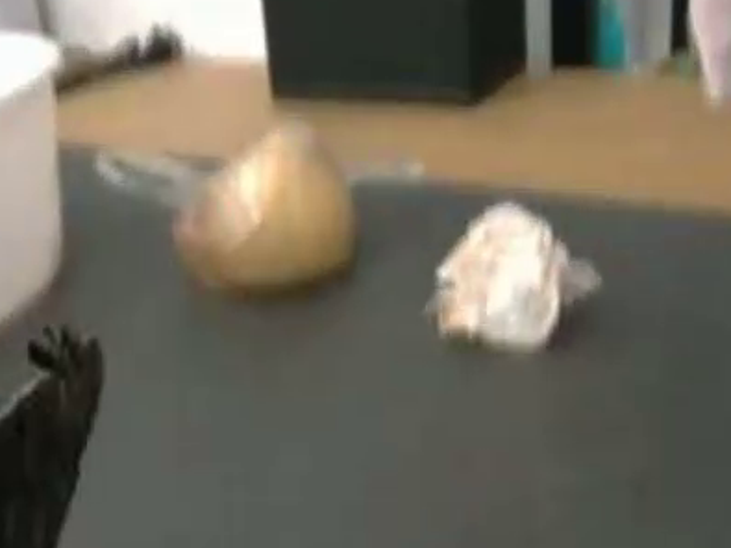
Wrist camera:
Which one is deeper in the image, the surface at <102, 19> or the surface at <718, 413>?
a) the surface at <102, 19>
b) the surface at <718, 413>
-> a)
Compute the depth of the surface at <223, 273> in camera coordinates.
a) 813 mm
b) 468 mm
-> b)
nearer the camera? the surface at <45, 313> or the surface at <511, 73>
a) the surface at <511, 73>
b) the surface at <45, 313>
-> b)
How big is the depth gap between the surface at <309, 39> and the surface at <139, 530>?
a) 471 mm
b) 724 mm
-> a)
The surface at <139, 530> to the surface at <309, 39>, how far?
a) 936 mm
b) 522 mm
-> b)
How far would I have to move to get from the surface at <45, 313> to the surface at <102, 19> in a straight line?
a) 360 mm
b) 701 mm
-> b)
